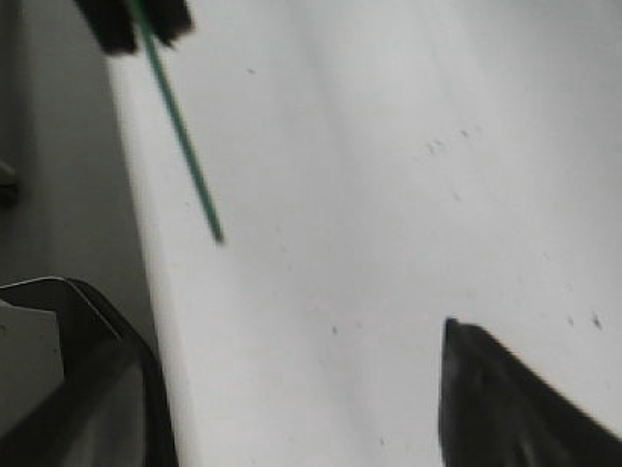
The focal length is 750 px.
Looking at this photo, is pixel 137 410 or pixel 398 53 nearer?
pixel 137 410

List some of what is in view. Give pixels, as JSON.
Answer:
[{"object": "board", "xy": [184, 149]}]

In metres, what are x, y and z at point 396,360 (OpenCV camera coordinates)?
(0.032, 0.047, 0.285)

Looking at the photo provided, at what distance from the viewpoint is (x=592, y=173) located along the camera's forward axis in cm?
31.9

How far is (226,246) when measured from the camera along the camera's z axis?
295 millimetres

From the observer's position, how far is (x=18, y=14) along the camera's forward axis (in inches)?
47.53

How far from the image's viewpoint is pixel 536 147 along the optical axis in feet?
1.053

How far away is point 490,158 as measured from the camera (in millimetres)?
317

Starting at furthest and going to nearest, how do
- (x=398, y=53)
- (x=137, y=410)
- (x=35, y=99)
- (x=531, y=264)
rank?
(x=35, y=99) > (x=398, y=53) > (x=531, y=264) > (x=137, y=410)

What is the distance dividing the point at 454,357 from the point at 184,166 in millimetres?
216

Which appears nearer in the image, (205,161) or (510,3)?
(205,161)

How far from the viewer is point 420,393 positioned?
281mm

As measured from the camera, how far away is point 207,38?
0.329 meters

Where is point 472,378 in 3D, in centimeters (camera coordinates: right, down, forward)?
(2.1, 1.9, 10.0)

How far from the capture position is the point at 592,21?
0.347 meters

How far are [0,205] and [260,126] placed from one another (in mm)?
885

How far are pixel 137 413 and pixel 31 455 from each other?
29 millimetres

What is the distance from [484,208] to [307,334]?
0.090 metres
